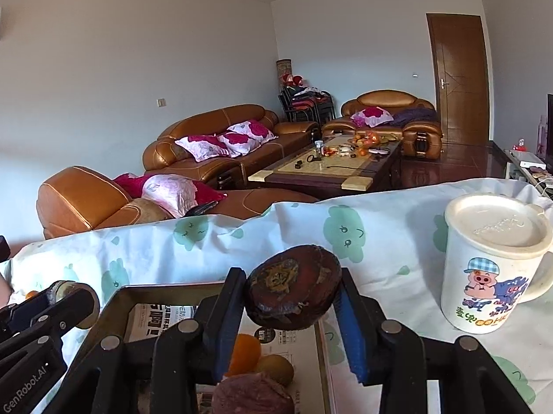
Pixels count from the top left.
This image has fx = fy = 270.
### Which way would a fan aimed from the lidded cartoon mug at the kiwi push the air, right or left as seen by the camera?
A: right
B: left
B

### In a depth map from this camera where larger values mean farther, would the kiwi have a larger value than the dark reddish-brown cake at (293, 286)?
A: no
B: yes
B

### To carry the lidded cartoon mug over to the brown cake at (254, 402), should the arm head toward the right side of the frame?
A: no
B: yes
A

